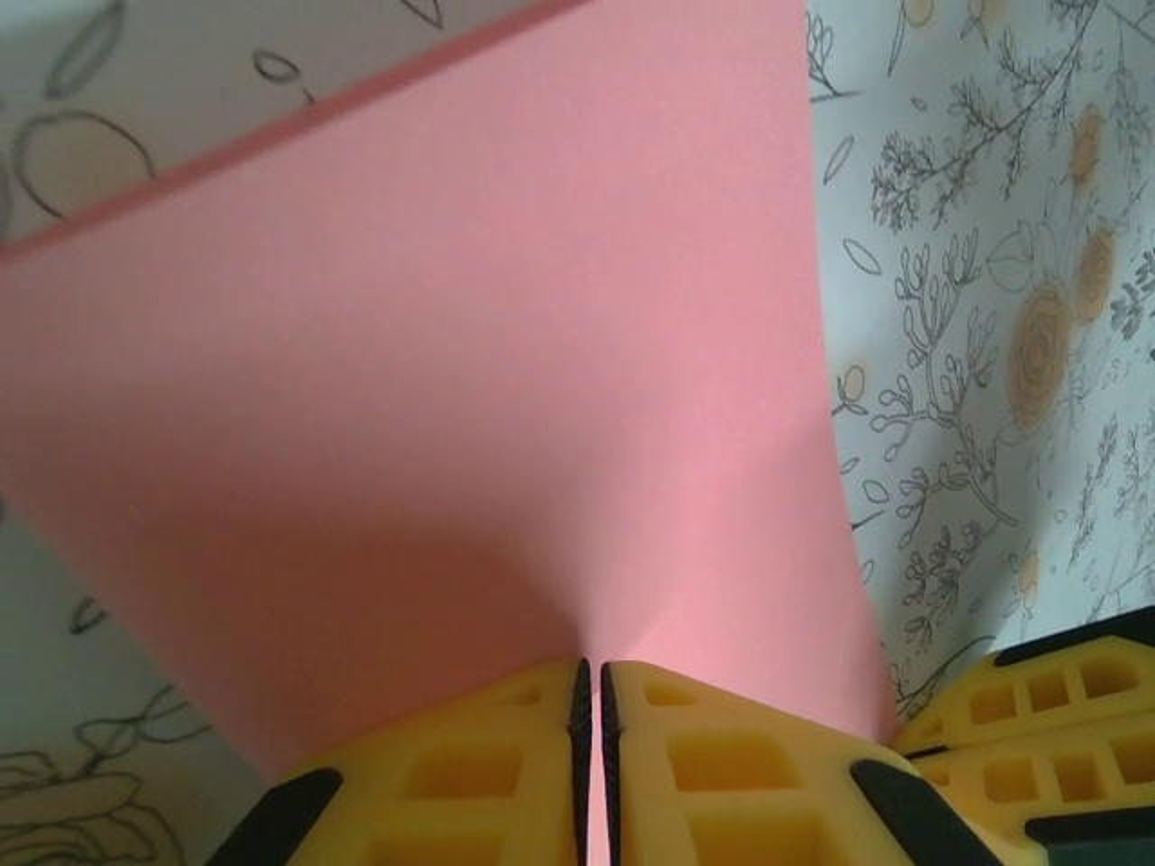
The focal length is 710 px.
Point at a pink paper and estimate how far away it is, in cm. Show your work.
Position in the image: (426, 397)
Opposite edges: (381, 82), (457, 691)
Span in pixels = √((457 - 381)² + (691 - 82)²) = 614 px
Physical span ≈ 6.6 cm
Depth = focal length × physical span / span in pixels = 710 × 6.6 / 614 = 7.6 cm
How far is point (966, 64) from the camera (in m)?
0.139
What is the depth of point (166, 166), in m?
0.060
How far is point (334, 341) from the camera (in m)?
0.066
